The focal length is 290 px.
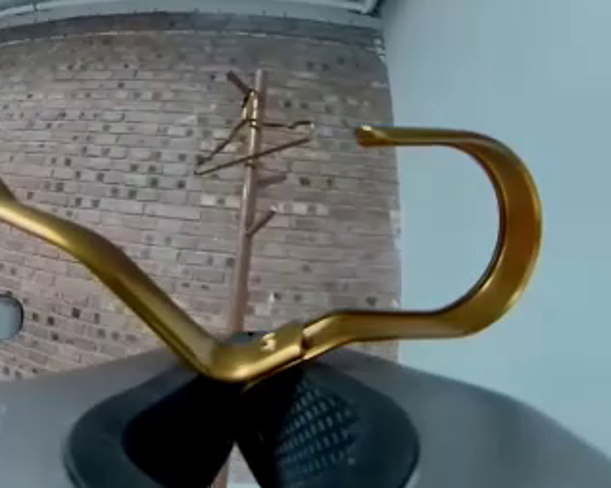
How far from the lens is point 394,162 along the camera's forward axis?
120.7cm

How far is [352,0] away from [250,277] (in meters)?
1.321

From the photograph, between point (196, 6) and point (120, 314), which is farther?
point (196, 6)

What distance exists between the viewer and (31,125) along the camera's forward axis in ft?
3.018

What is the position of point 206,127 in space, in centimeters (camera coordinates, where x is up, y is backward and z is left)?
(47.6, -108.1, 40.3)

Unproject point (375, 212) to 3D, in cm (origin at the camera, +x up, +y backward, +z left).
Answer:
(12.3, -117.0, -28.3)

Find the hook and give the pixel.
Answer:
(508, 239)

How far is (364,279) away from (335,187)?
0.376m

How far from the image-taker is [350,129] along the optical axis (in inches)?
46.79

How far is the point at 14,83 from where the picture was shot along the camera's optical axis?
2.944 feet

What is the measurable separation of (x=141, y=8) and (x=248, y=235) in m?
1.473

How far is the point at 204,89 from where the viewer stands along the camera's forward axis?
1.091 m

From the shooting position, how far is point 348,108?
119.9 centimetres

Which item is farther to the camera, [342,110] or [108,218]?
[342,110]

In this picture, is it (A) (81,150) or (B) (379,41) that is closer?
(A) (81,150)

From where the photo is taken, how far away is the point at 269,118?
1.133 meters

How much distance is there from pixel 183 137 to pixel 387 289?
1.020 metres

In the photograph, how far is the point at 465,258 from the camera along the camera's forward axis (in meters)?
0.808
